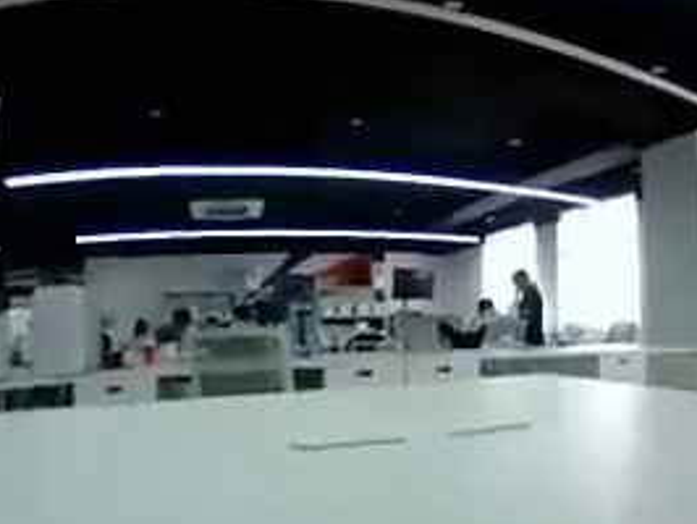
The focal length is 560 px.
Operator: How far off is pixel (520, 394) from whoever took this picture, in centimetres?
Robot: approx. 96 cm
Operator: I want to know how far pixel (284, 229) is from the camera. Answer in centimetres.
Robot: approx. 668 cm
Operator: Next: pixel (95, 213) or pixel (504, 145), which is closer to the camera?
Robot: pixel (504, 145)
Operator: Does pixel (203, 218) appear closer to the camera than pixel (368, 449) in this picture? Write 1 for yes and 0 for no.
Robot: 0
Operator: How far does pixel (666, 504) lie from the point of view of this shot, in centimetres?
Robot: approx. 30 cm
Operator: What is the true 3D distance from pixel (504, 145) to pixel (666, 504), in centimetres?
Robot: approx. 505 cm
